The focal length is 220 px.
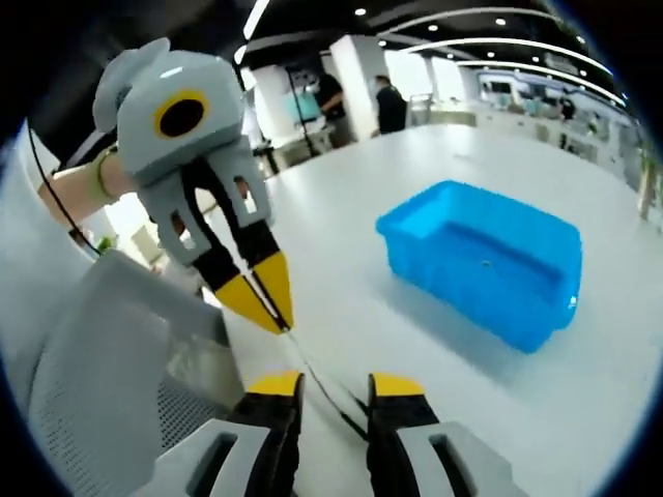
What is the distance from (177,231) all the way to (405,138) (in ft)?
2.755

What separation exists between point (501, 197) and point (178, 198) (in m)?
0.268

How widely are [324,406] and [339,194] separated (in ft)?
1.156

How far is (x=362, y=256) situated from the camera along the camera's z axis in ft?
0.784

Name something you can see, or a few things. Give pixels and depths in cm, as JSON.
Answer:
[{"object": "tweezers", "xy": [350, 421], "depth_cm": 11.7}, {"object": "container", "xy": [466, 300], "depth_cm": 13.9}]

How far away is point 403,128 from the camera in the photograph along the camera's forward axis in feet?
4.795

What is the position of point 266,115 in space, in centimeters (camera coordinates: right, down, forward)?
(-122.2, -278.2, 317.8)

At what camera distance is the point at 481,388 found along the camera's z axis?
0.103 meters

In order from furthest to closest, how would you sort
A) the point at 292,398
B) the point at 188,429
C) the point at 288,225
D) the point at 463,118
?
the point at 463,118 > the point at 288,225 > the point at 188,429 > the point at 292,398

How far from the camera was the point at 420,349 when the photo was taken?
0.468ft

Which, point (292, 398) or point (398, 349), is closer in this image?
point (292, 398)

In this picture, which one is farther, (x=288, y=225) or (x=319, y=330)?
(x=288, y=225)

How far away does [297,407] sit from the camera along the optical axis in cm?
7.2

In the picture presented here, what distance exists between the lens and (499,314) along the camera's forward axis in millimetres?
115

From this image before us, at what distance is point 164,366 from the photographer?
13.8cm

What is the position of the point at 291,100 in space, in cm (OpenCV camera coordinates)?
(-38.0, -150.7, 154.0)

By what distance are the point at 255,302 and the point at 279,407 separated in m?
0.070

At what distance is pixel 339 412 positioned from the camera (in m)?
0.124
